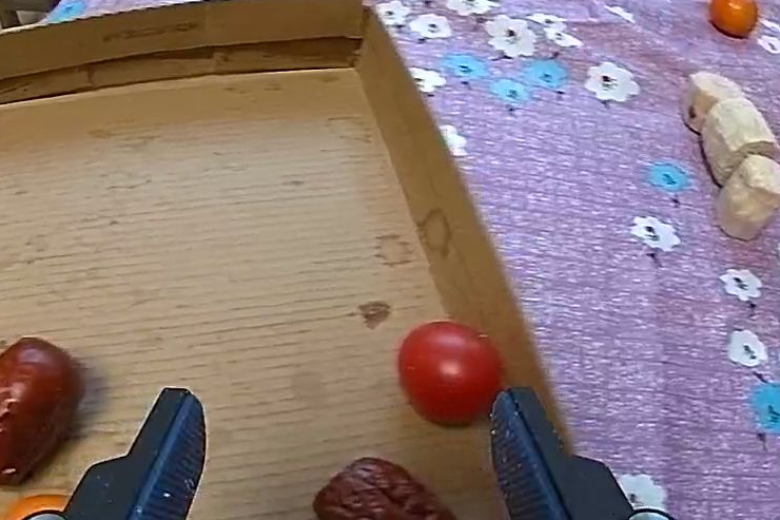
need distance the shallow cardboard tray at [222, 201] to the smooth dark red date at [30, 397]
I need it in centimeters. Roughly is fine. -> 11 centimeters
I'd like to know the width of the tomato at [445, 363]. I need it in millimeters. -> 30 millimeters
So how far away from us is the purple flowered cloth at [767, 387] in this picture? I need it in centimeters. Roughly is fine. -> 20 centimeters
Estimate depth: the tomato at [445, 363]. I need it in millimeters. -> 183 millimeters
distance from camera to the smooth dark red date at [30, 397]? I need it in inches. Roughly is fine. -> 6 inches
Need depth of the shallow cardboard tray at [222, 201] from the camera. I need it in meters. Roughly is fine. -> 0.25 meters
